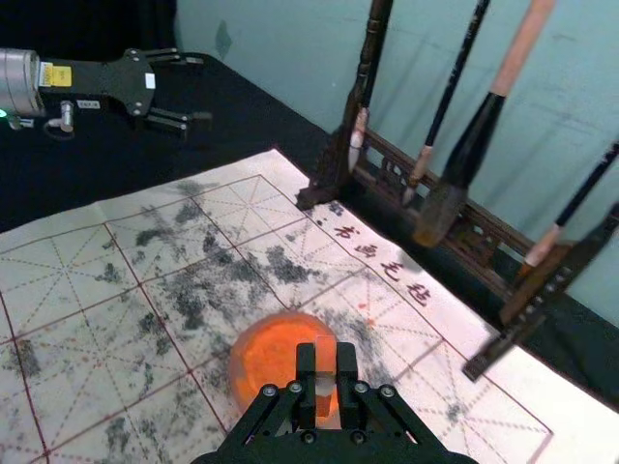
Between the spot at (166, 103) and the spot at (92, 65), the lens is nearest to the spot at (92, 65).
The z-distance from the camera to the spot at (264, 238) is sixteen inches.
The difference in camera distance, the spot at (377, 81) minus the spot at (505, 313), is seven inches.
The spot at (400, 238) has a depth from the camera of seventeen inches.
